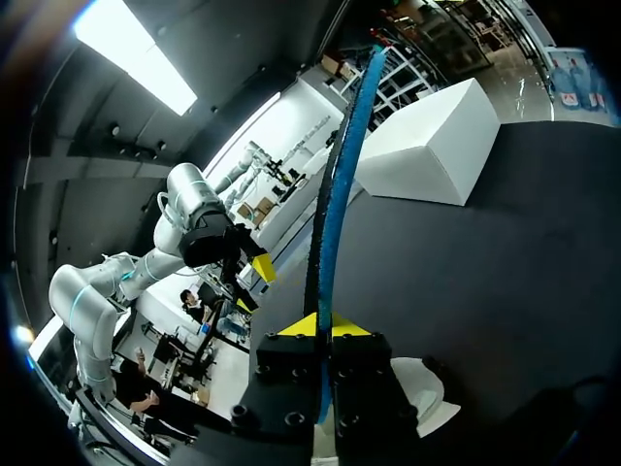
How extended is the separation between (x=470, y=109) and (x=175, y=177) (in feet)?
2.13

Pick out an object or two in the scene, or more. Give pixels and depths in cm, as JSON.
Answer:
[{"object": "insole", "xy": [340, 194], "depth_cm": 8.3}]

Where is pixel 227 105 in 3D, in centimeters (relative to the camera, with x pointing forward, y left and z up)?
(351.7, 222.0, 304.1)

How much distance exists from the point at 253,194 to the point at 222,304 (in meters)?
2.85

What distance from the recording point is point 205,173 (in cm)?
384.9

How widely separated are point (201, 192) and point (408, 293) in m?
0.42

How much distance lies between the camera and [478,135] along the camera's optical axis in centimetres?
28.4

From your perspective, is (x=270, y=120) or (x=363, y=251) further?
(x=270, y=120)

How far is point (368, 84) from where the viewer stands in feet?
0.24

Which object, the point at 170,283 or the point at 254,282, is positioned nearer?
the point at 254,282

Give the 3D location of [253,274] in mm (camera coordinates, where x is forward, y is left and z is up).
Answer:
(1320, 487, -241)

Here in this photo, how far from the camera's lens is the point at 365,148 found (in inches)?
21.40

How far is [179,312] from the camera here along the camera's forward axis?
4.34 metres

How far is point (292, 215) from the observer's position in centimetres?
151.6

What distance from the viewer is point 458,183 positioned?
291 millimetres

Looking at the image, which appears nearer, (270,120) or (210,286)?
(210,286)

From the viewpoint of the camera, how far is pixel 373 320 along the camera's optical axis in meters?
0.32

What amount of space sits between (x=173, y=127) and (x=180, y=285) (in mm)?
3826
